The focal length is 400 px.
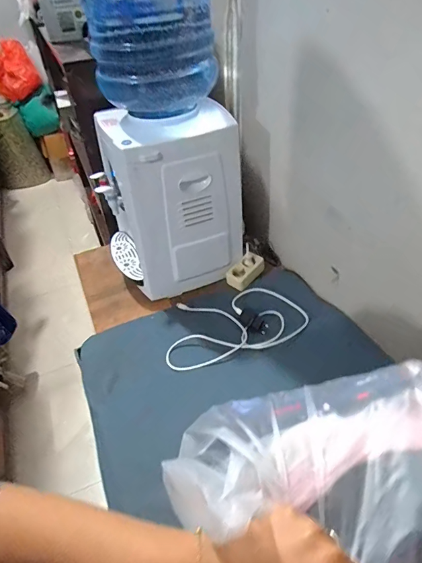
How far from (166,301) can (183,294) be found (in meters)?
0.049

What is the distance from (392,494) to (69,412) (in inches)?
63.93

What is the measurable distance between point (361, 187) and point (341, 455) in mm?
631

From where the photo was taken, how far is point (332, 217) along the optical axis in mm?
909

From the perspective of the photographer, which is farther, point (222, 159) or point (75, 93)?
point (75, 93)

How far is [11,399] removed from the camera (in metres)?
1.644

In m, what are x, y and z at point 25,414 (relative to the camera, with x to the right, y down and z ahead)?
(-0.764, 0.549, 1.629)

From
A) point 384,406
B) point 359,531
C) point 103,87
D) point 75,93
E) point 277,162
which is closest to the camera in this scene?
point 359,531

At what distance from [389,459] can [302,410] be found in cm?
8.8

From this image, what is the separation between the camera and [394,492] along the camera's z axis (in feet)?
0.979

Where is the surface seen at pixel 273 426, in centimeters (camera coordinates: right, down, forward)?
(5.6, 13.0, 35.4)

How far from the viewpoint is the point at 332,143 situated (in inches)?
33.02

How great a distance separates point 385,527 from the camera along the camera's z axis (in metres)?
0.286

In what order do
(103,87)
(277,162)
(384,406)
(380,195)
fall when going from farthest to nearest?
(277,162), (103,87), (380,195), (384,406)

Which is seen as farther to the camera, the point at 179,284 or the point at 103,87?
the point at 179,284

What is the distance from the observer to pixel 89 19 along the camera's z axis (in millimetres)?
777

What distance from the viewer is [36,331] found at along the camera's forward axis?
2.171 m

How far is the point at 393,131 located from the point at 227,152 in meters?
0.344

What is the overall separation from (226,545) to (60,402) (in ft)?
5.335

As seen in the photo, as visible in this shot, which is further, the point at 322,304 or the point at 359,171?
the point at 322,304

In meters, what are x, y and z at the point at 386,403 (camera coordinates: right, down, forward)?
(0.156, 0.109, 0.352)

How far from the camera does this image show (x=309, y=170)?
0.926m

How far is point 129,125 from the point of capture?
93.2 cm
